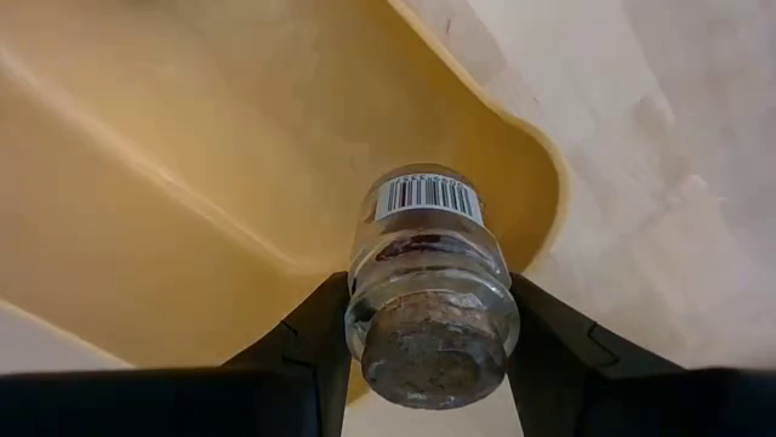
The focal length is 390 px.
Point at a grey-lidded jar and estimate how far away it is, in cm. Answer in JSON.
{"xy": [432, 317], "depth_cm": 7.2}
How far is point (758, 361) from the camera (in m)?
0.26
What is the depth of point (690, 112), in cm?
17.7
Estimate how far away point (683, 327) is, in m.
0.24
